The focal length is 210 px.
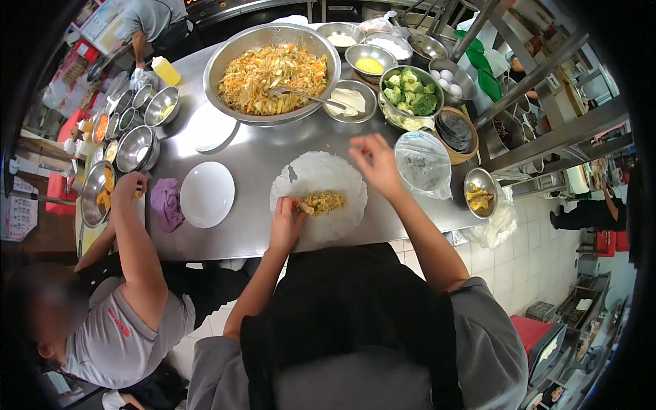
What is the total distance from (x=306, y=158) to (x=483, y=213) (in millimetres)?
570

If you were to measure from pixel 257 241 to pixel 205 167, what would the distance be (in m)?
0.261

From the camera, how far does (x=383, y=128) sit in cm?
60.5

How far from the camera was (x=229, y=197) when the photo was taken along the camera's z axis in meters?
0.523

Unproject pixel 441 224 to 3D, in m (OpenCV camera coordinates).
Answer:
(0.347, 0.032, 0.542)

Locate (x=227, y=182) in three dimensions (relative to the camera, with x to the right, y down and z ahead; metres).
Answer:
(-0.253, -0.083, 0.522)

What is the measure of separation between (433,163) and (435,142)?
2.44 inches

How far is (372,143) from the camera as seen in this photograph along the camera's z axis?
0.376 meters

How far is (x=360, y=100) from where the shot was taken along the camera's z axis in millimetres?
501

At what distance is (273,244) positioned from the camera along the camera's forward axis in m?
0.457

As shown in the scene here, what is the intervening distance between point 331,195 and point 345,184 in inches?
2.07

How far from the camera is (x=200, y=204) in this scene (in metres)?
0.518

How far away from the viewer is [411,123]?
0.475 m

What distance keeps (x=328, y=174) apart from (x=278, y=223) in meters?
0.187

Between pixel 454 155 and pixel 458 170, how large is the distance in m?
0.088

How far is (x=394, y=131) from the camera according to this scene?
1.993 ft

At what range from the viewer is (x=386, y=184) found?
1.238 feet

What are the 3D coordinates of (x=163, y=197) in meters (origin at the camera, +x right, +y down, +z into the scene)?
(-0.491, -0.049, 0.517)
